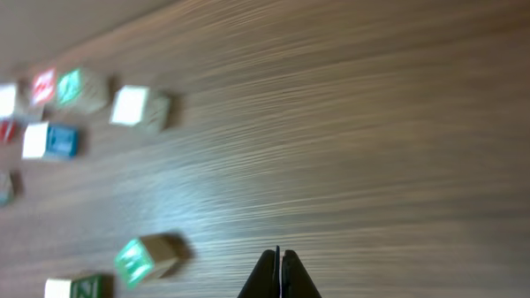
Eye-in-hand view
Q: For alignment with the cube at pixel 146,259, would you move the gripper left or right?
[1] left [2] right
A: [1]
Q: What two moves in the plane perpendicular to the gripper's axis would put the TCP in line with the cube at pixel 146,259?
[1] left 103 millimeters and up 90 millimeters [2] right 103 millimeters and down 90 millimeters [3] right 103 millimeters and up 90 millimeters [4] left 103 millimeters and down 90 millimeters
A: [4]
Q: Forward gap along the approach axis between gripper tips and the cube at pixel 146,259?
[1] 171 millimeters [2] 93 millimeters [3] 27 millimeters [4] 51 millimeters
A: [2]
